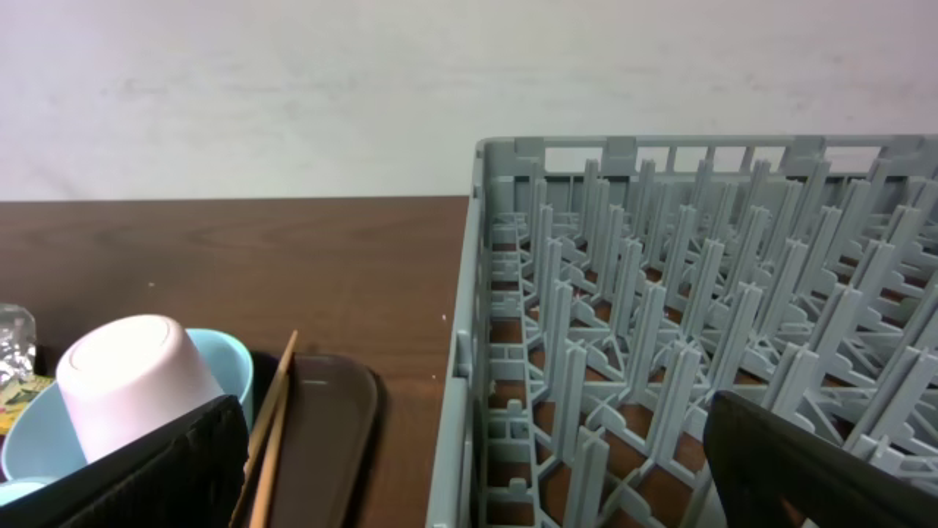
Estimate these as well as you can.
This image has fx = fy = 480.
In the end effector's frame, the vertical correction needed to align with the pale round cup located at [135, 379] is 74 millimetres down.
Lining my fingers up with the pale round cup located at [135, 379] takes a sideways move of 159 millimetres left.
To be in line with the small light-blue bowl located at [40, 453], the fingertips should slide 228 millimetres left.
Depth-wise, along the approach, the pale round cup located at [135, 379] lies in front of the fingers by 109 millimetres.
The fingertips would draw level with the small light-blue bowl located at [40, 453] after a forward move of 113 millimetres.
